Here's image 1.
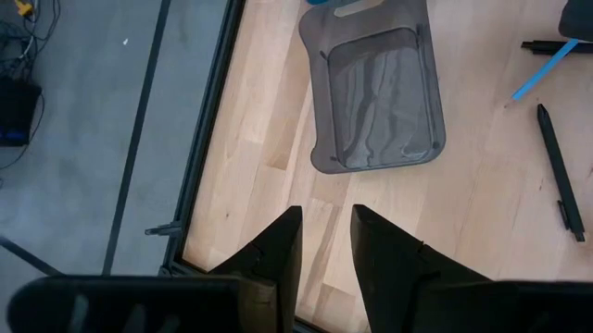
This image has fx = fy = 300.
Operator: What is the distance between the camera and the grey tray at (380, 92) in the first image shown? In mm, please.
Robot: 391
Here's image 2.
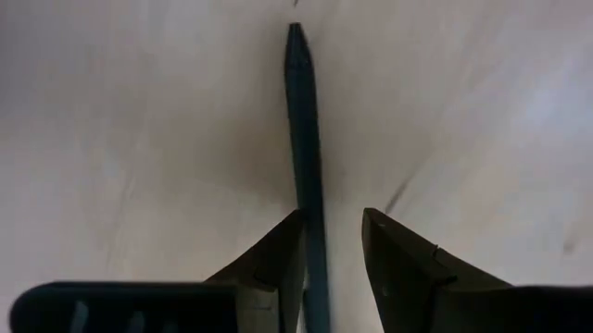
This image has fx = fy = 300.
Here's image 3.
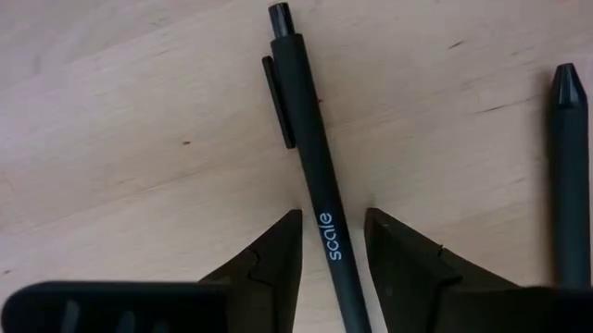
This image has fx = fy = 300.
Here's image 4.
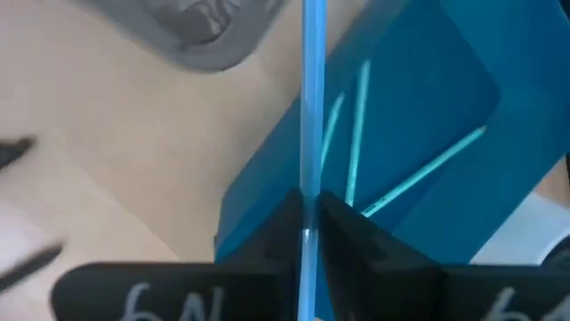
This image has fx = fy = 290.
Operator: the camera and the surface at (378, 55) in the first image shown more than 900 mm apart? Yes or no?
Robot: No.
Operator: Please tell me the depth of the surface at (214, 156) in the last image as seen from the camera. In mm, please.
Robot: 217
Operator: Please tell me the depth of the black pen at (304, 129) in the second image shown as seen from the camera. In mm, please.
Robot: 106
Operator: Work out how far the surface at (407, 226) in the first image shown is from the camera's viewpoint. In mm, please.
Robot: 368
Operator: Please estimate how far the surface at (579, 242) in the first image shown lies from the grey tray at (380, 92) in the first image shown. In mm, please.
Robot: 266
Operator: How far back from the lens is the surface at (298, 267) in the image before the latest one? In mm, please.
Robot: 86
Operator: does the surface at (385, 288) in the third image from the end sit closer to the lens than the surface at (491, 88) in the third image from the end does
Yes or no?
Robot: Yes.
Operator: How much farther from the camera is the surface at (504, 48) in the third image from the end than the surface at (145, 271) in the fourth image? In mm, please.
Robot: 70
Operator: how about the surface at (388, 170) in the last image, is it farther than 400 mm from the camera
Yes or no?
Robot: No.
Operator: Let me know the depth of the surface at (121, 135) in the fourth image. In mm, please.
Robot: 195
